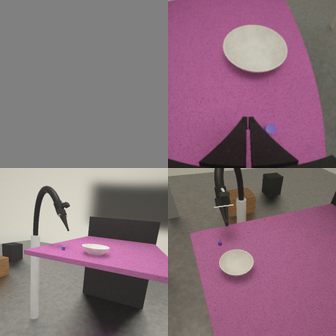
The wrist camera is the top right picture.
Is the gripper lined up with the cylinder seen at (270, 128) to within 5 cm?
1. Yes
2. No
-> 2.
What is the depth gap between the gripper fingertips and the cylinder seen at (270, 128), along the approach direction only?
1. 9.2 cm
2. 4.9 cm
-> 1.
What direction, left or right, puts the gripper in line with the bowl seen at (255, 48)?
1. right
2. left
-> 1.
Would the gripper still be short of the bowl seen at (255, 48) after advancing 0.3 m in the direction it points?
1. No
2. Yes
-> 1.
